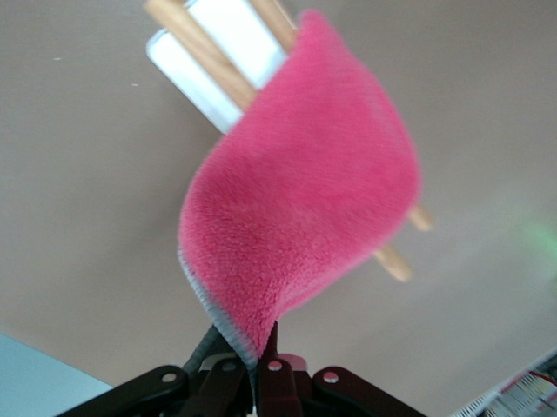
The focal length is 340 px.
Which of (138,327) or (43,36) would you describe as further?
(138,327)

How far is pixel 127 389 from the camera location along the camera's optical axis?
0.102 m

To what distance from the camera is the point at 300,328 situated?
1.402 feet

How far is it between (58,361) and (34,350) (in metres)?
0.028

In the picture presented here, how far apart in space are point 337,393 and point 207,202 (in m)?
0.094

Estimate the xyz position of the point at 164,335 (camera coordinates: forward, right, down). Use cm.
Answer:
(38.8, -13.4, 14.3)

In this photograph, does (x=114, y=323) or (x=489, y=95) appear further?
(x=114, y=323)

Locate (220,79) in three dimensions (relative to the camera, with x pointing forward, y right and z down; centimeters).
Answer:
(16.9, -3.0, -6.7)

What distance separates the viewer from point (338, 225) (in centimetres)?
18.3

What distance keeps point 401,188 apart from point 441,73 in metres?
0.162

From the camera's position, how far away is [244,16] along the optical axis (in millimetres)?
263

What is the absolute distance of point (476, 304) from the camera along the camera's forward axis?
1.576ft

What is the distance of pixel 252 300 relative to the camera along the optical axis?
131mm

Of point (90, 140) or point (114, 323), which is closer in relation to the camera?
point (90, 140)

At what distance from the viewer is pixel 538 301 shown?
507 mm

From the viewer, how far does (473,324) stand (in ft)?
1.639

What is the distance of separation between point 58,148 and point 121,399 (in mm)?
252

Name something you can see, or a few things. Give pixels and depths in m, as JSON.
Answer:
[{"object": "towel", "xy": [304, 208], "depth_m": 0.177}, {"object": "rods", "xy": [204, 62], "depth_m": 0.159}]
